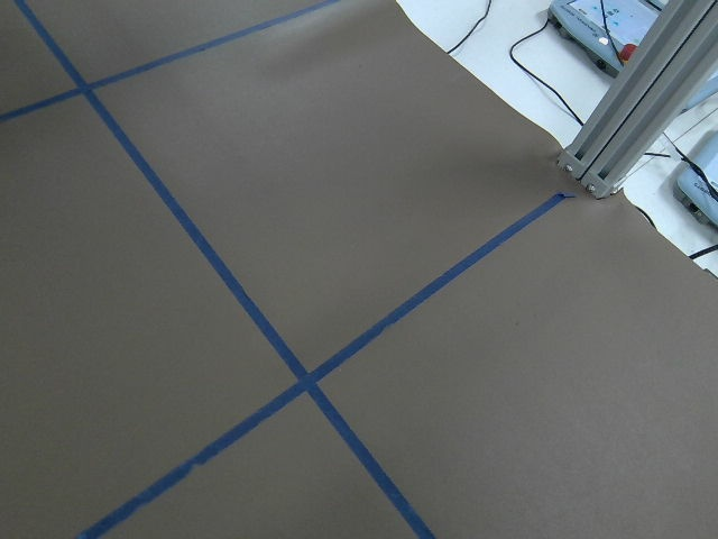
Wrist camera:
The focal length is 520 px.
In this image, the depth of pixel (130, 323) is roughly 43 cm.
Looking through the camera, pixel (440, 52) is about 66 cm away.
The direct distance between pixel (609, 387) and pixel (549, 392) works out to 6 cm.
Along the camera's viewing axis, pixel (549, 392) is 44 cm out.
